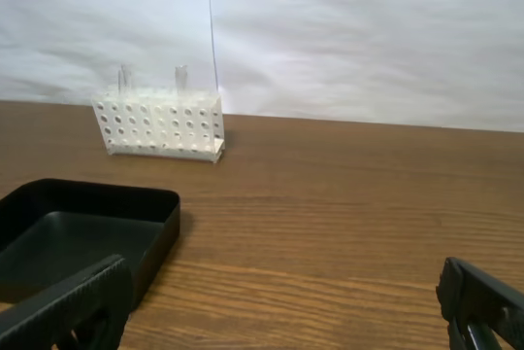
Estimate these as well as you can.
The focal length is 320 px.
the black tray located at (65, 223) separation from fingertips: 14 inches
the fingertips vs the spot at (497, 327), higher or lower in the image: higher
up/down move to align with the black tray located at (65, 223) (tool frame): down 6 inches
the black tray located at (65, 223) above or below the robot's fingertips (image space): above
